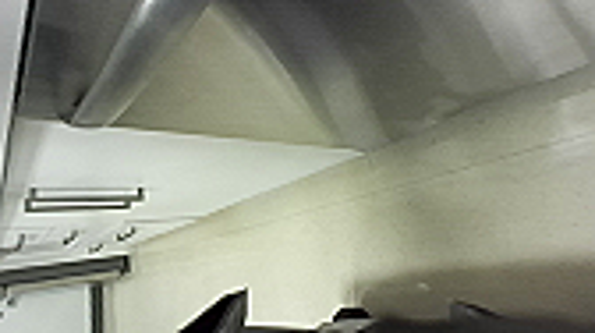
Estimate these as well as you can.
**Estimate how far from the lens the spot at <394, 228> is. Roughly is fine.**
It's 897 millimetres away.

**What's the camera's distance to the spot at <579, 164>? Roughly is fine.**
The depth is 633 millimetres.

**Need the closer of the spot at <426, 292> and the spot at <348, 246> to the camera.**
The spot at <426, 292> is closer to the camera.

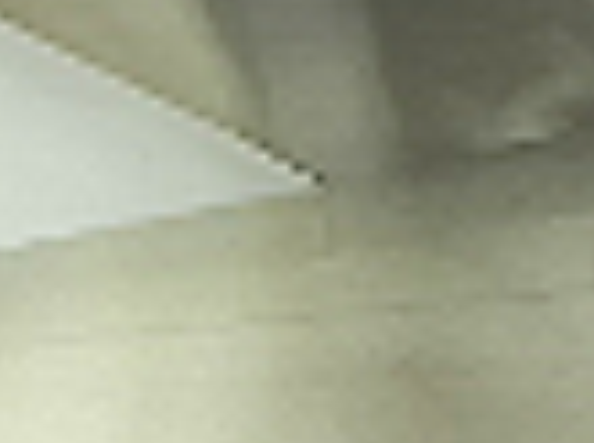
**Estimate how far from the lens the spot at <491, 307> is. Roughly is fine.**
It's 880 millimetres away.

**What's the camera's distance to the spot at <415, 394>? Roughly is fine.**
The depth is 898 millimetres.

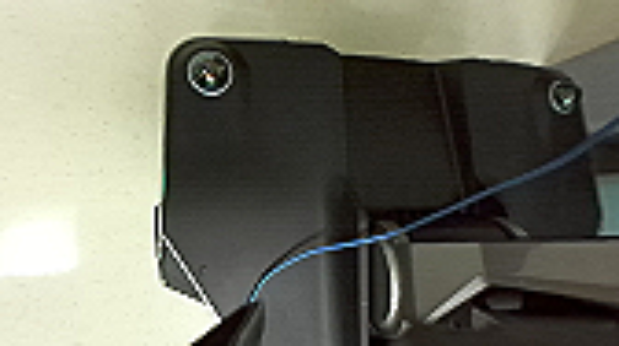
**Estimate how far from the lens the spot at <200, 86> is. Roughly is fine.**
It's 406 millimetres away.

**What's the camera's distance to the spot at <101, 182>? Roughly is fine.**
The depth is 652 millimetres.

